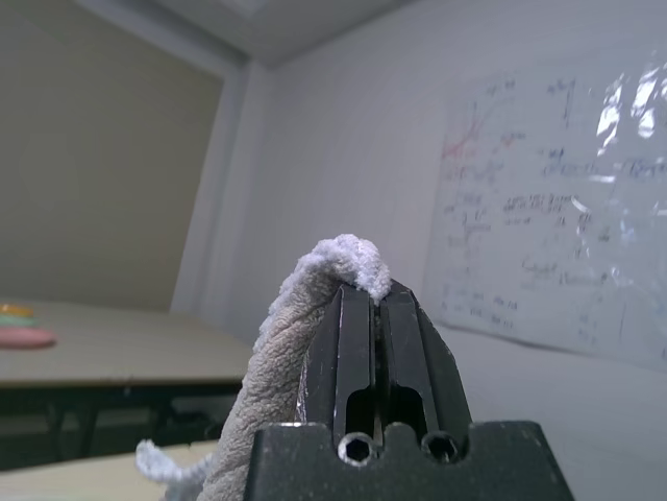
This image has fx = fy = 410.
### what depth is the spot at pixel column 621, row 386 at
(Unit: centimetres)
107.9 cm

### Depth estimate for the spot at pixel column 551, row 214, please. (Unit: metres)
1.308 m

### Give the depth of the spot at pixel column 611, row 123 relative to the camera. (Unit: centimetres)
123.3 cm

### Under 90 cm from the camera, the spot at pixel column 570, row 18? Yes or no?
No

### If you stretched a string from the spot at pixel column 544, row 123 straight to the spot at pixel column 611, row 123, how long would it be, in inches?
8.0 in

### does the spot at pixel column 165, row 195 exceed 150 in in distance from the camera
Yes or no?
No

